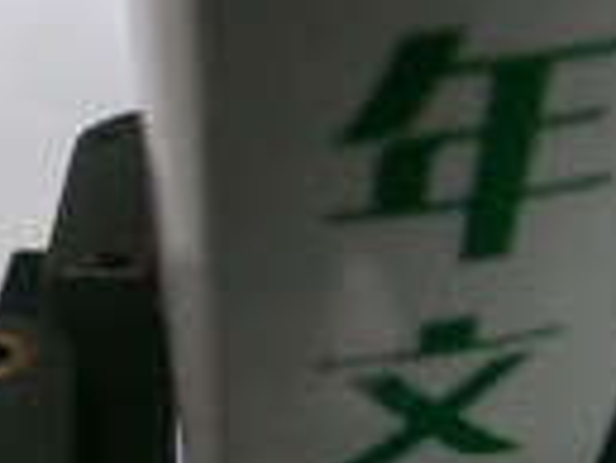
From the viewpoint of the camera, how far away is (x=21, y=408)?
6.9cm

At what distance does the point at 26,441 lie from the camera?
0.066 meters

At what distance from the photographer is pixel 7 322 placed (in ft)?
0.260

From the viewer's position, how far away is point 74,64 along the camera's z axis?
1.125 ft

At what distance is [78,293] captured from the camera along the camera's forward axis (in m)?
0.082

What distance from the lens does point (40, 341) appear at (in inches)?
3.04

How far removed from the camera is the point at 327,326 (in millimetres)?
54

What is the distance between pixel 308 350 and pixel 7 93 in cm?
29.1

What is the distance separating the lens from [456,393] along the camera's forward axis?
0.059 meters

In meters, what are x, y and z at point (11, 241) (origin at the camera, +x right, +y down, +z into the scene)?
(-0.085, 0.003, 0.290)

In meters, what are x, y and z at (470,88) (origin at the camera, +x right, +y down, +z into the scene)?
(0.007, -0.006, 0.046)

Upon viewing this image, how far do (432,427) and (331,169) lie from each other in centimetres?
2.0

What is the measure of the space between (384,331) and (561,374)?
12 millimetres

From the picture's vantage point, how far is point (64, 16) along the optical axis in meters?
0.356

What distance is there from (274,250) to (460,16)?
14mm

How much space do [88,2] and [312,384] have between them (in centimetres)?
33.1

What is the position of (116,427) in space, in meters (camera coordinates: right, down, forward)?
(-0.016, 0.016, 0.085)
